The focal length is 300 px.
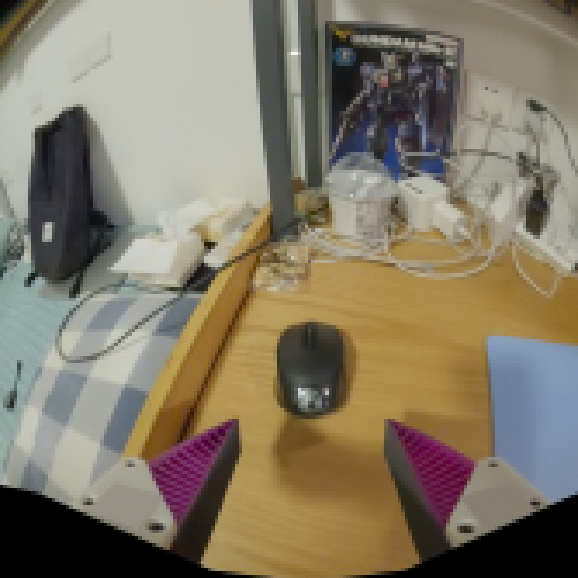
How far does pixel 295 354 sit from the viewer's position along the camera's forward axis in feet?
0.835

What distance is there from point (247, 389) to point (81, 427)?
0.216 m

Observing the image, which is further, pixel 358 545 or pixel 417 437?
pixel 358 545

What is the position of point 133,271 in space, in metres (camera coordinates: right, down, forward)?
(-0.269, -0.033, 0.473)

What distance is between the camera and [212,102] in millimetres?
510

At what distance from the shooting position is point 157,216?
76.3cm

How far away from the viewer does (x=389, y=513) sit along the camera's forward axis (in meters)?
0.173

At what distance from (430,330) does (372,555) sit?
0.228 m

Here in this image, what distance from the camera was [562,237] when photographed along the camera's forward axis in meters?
0.374

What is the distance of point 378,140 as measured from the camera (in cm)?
40.7

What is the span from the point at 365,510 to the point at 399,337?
173 millimetres

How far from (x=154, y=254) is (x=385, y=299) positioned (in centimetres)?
38.9

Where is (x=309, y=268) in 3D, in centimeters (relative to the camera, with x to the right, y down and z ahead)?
(2.6, -2.6, 37.8)

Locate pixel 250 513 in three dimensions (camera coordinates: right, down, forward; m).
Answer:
(-0.033, 0.173, 0.186)

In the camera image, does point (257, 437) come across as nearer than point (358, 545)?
No

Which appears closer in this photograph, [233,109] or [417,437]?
[417,437]

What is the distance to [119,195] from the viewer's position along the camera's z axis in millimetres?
739

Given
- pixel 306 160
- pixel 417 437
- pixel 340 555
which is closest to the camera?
pixel 417 437

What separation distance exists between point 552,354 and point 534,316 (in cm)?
5.9

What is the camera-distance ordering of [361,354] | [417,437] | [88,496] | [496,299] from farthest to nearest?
[496,299] > [361,354] > [417,437] > [88,496]

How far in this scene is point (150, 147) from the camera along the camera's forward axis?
2.004 ft

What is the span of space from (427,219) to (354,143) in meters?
0.162

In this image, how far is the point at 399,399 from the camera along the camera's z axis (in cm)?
24.4
